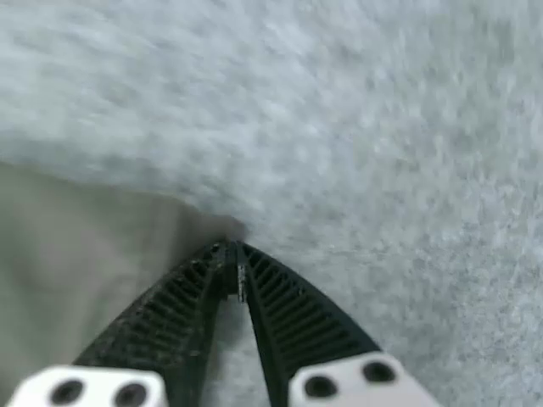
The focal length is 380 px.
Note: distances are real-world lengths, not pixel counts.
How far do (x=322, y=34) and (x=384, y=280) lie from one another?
91 millimetres

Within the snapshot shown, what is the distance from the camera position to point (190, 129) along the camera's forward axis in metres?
0.13

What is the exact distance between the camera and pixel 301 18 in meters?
0.13

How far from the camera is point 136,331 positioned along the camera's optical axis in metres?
0.09

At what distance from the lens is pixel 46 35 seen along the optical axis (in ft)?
0.39

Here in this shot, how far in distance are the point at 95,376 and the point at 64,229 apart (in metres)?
0.07

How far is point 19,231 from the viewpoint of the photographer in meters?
0.12

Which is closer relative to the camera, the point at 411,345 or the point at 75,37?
the point at 75,37

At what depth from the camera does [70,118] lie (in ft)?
0.40

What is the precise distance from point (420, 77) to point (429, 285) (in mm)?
77

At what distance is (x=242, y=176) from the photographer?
0.13m

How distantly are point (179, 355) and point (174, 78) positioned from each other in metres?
0.09

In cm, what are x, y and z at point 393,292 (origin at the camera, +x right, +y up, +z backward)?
(4.8, -3.6, -14.6)

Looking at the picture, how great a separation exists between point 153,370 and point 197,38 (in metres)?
0.10

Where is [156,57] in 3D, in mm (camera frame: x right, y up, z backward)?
(-35, 45, -124)

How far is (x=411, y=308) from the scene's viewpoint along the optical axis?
14.7cm

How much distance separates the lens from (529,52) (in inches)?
5.47

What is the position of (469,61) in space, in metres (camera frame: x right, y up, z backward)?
(0.072, 0.049, -0.137)

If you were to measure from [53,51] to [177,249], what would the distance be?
0.242ft
